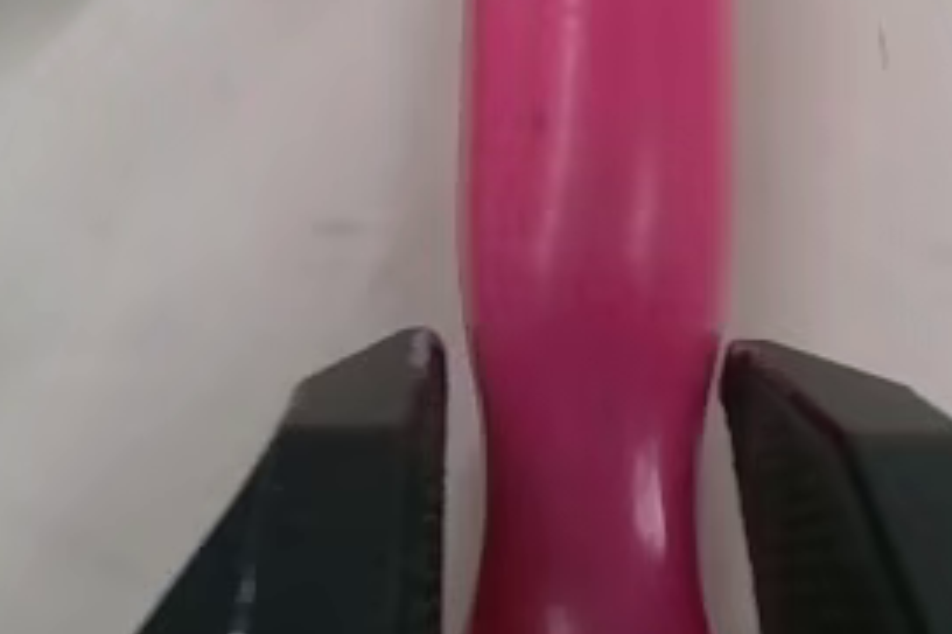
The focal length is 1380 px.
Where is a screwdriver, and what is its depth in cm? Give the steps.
Position in the image: (593, 127)
Endpoints: (470, 324), (719, 324)
Apparent size = 719 − 470 = 249 px
True size ≈ 1.9 cm
Distance = focal length × true size ÷ apparent size = 1380 × 1.9 ÷ 249 = 10.5 cm
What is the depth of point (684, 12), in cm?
10.4
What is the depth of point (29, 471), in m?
0.111
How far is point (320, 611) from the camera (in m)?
0.067
